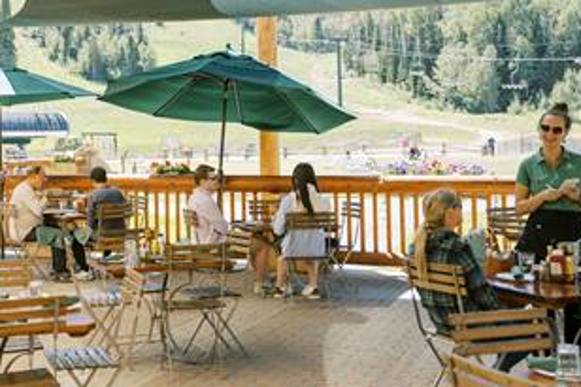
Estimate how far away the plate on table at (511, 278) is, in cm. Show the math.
Edges: (494, 277), (534, 278)
True size: about 20.5 cm
Size in pixels = sqrt((534 - 494)^2 + (278 - 277)^2) = 40 px
Focal length: about 910 px
Depth = focal length * true size / size in pixels = 910 * 20.5 / 40 = 466.4 cm
